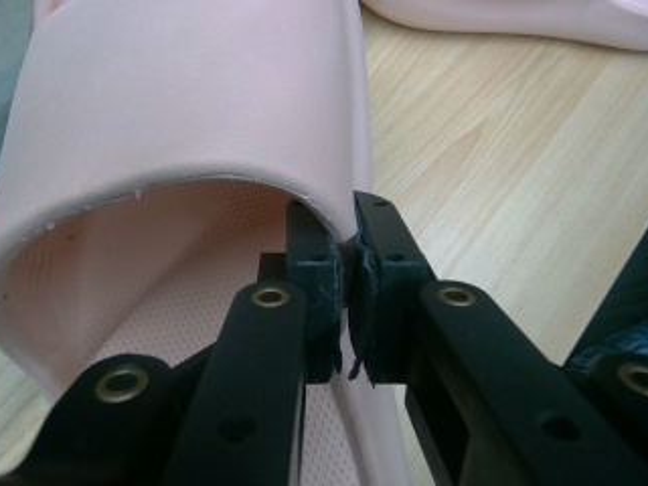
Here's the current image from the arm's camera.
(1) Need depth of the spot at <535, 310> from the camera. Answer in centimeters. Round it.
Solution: Roughly 25 centimeters
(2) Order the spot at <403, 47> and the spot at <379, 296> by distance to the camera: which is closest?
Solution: The spot at <379, 296>
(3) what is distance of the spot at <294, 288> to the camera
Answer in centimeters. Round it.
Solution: Roughly 8 centimeters
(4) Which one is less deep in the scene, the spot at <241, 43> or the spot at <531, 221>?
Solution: The spot at <241, 43>
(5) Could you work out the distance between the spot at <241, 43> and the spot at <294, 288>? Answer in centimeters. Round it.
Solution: Roughly 6 centimeters
